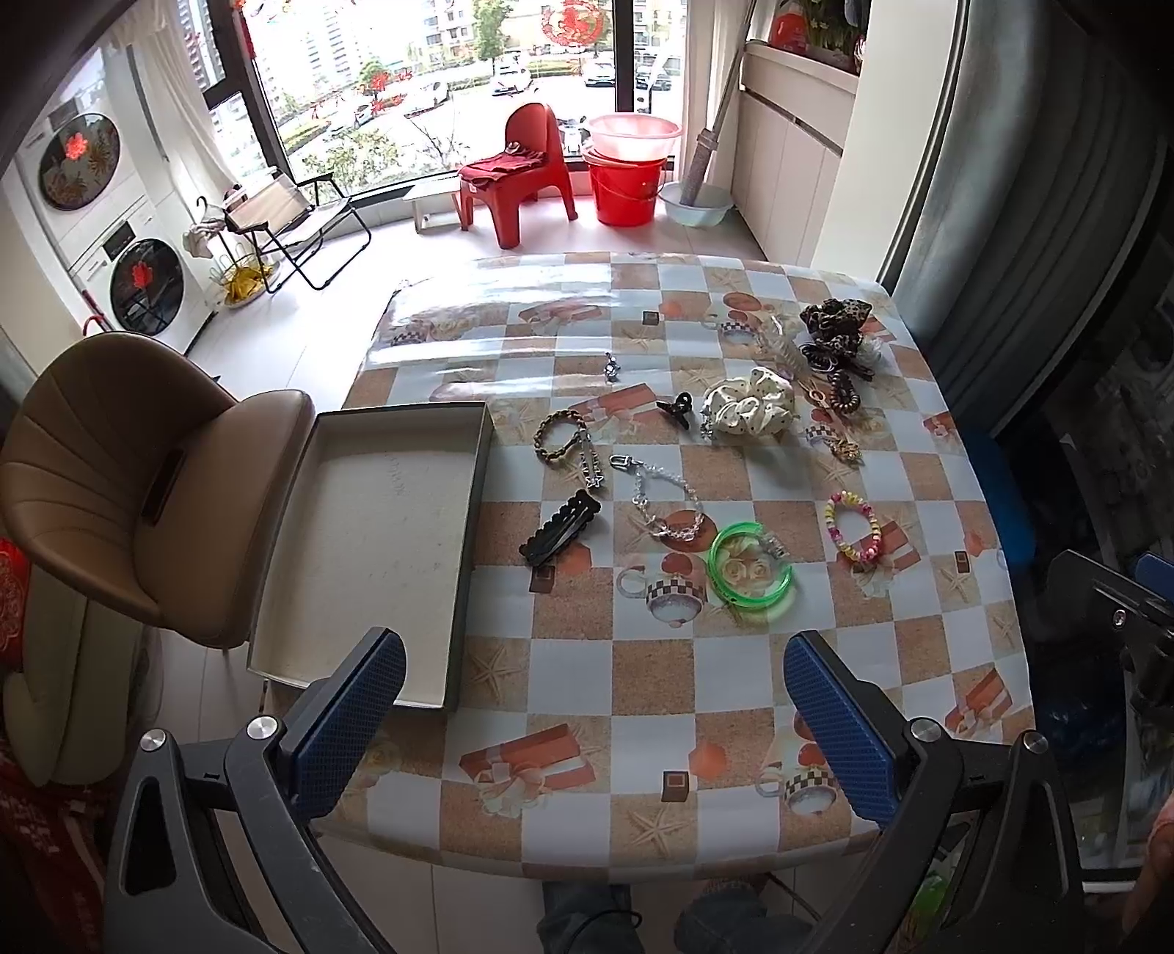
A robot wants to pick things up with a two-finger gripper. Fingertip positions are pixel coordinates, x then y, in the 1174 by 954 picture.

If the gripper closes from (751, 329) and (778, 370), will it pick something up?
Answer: Yes

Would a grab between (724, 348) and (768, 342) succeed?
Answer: No

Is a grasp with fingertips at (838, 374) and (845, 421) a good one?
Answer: No

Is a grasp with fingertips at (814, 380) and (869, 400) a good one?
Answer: Yes

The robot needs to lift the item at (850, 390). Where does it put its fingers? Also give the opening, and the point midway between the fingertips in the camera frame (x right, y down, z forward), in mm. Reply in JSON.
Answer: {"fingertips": [[821, 391], [863, 404]], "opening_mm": 56, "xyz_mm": [294, -122, 464]}

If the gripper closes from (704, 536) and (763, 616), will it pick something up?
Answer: Yes

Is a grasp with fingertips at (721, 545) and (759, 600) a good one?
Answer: No

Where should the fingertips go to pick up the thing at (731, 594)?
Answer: [[707, 536], [786, 599]]

